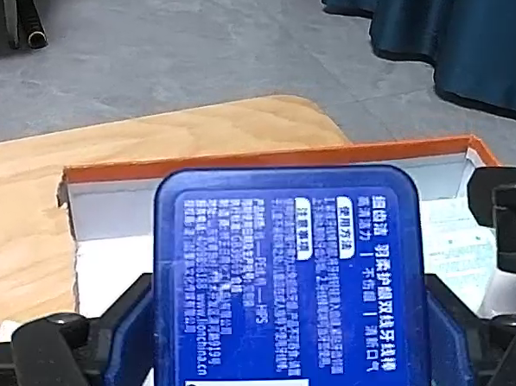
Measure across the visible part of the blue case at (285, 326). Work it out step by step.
Real span ≈ 5.4 cm
Edge pixels: (156, 328), (424, 324)
Apparent span = √((424 − 156)² + (328 − 324)²) = 268 px
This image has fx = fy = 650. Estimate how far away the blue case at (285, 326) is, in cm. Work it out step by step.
Distance from the camera = focal length × real span / apparent span = 650 × 5.4 / 268 = 13.1 cm
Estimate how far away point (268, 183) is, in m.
0.136
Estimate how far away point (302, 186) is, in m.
0.136
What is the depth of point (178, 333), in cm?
12.5
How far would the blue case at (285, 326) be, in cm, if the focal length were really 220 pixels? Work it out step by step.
Distance from the camera = focal length × real span / apparent span = 220 × 5.4 / 268 = 4.4 cm
